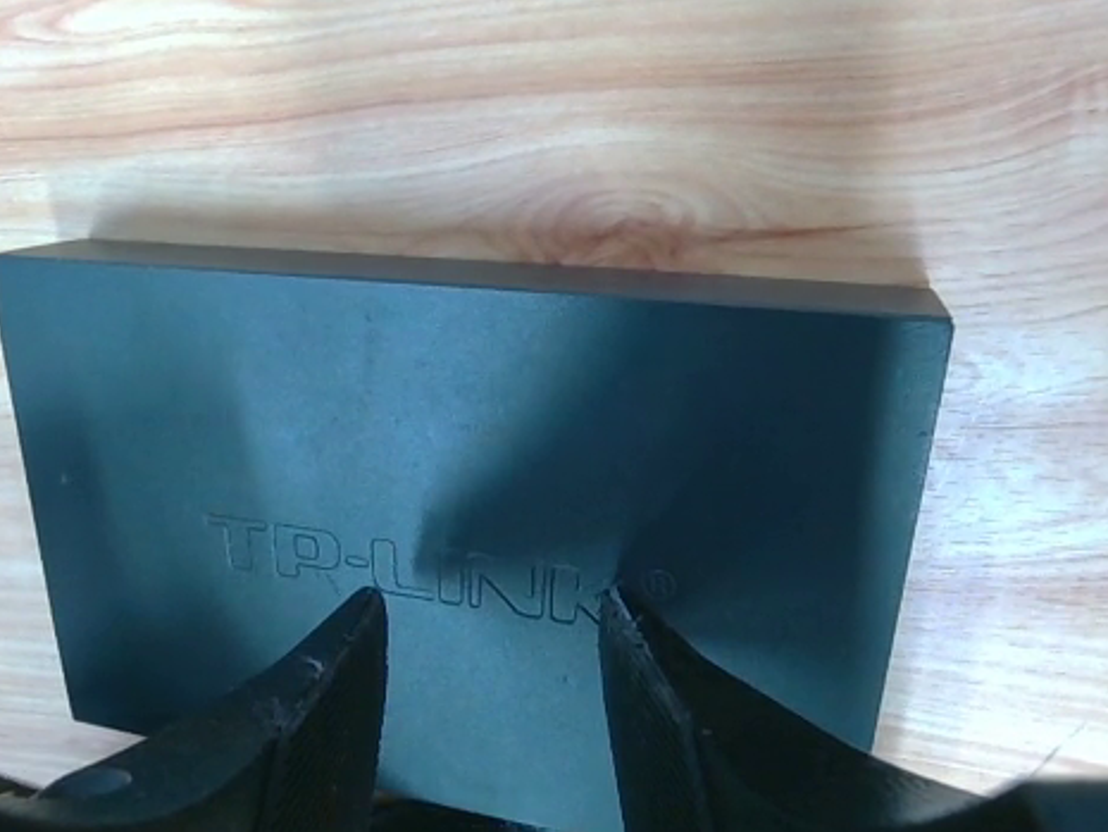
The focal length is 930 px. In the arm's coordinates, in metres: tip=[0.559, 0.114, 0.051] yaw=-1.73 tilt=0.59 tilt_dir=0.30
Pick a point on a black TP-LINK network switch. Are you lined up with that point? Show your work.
Black TP-LINK network switch: pixel (465, 437)
Where the gripper would land: (504, 591)
Gap right in the image ≈ -0.006 m
Gap up in the image ≈ 0.026 m
Image right, in the arm's axes = (cos(yaw), sin(yaw)) = (cos(-1.73), sin(-1.73)) = (-0.159, -0.987)
Image up, in the arm's axes = (-sin(yaw), cos(yaw)) = (0.987, -0.159)
Move = gap right × image right + gap up × image up = -0.006 × (-0.159, -0.987) + 0.026 × (0.987, -0.159) = (0.027, 0.002) m
Target = tip + move = (0.559, 0.114) + (0.027, 0.002) = (0.586, 0.116) m
Length of the move = √(0.027² + 0.002²) = 0.027 m
Lined up (within 0.02 m)? 0.027 ≥ 0.02, so no
